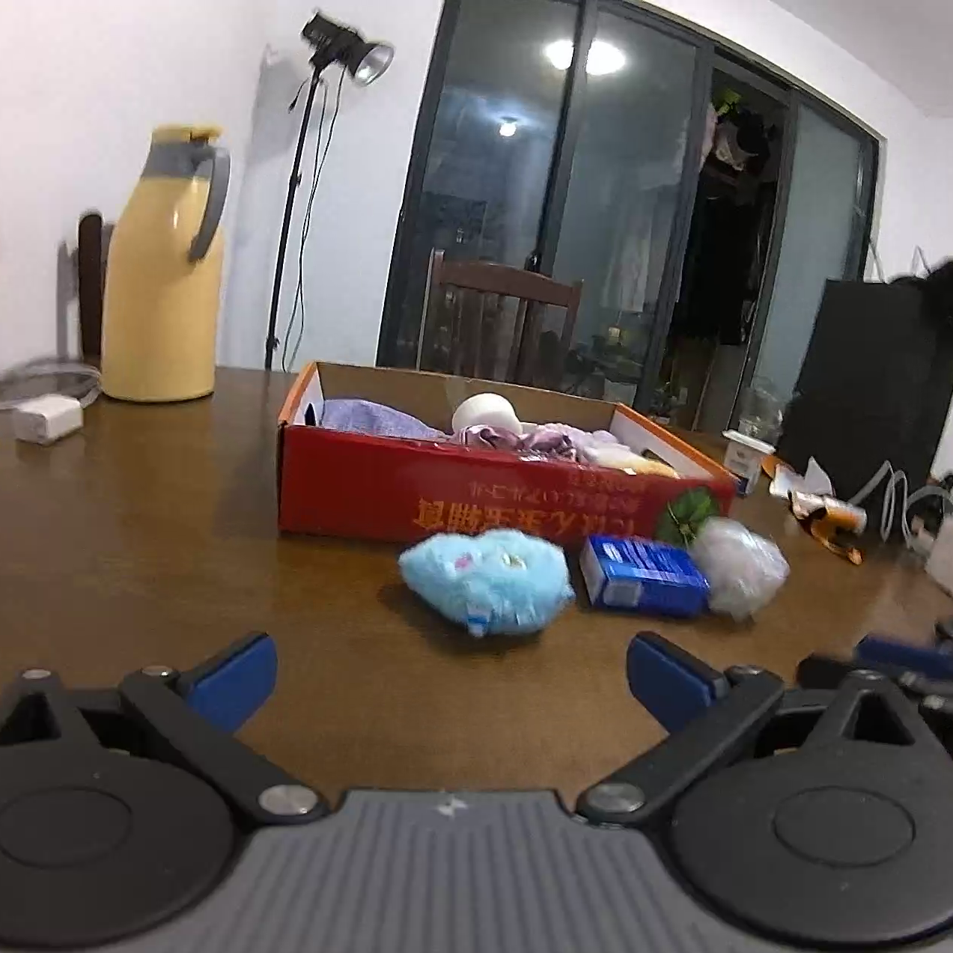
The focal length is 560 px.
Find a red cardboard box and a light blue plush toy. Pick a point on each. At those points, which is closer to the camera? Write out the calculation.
Red cardboard box: pixel (383, 486), depth ≈ 32.9 cm
Light blue plush toy: pixel (486, 572), depth ≈ 27.2 cm
Compare the depths: 27.2 < 32.9
Closer: light blue plush toy
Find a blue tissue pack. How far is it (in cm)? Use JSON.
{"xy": [642, 575], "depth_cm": 31.8}
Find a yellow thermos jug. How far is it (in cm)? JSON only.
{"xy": [162, 269], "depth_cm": 48.4}
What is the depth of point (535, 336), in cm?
142.9
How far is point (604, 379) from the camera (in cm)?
235.9
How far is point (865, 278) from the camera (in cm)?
213.2
